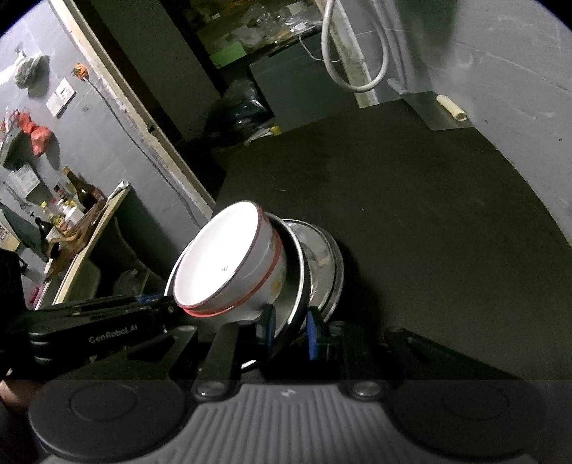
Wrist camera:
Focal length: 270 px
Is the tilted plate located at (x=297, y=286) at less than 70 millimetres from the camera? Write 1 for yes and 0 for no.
0

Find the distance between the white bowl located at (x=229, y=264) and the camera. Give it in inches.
6 inches

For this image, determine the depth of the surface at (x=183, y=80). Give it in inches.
60 inches

